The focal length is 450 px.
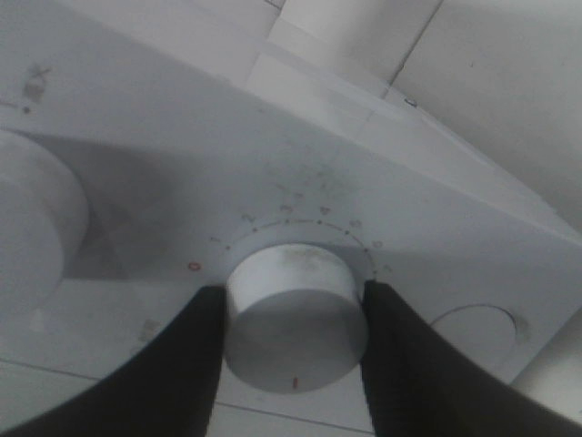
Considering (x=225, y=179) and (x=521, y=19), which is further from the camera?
(x=521, y=19)

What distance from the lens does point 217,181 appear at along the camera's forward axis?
105 millimetres

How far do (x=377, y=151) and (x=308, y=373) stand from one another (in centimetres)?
5.7

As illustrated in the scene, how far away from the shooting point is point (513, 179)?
0.637ft

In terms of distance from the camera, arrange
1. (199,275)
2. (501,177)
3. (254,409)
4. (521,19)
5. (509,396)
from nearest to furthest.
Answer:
(509,396) < (199,275) < (254,409) < (501,177) < (521,19)

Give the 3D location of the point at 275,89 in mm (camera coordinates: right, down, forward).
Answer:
(-4, -27, 110)

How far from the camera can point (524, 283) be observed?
0.134 metres

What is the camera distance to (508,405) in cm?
6.7

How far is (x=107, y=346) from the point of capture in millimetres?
124

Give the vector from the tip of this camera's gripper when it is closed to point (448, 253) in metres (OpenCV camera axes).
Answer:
(0.043, -0.017, 0.004)

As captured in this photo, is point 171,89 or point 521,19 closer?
point 171,89

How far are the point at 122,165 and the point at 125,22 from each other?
0.097 ft

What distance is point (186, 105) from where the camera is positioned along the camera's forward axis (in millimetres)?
96

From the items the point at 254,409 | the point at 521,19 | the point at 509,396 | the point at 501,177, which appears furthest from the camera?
the point at 521,19

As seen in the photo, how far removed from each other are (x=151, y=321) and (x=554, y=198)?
0.164 meters

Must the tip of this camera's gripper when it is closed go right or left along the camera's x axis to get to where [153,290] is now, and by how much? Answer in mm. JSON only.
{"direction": "left", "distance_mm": 36}

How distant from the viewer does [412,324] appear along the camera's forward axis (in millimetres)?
94

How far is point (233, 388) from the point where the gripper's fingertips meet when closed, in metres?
0.035

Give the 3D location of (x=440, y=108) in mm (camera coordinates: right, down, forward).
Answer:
(94, -58, 287)

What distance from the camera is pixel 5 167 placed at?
0.276 ft

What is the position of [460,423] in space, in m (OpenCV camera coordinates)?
(0.023, 0.030, 0.062)

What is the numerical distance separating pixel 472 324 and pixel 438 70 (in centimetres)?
21.9

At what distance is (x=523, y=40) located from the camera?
249 millimetres

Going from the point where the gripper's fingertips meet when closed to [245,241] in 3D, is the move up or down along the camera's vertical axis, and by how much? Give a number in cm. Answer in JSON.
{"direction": "up", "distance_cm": 2.1}

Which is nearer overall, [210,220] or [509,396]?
[509,396]

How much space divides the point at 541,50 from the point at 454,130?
5.8cm
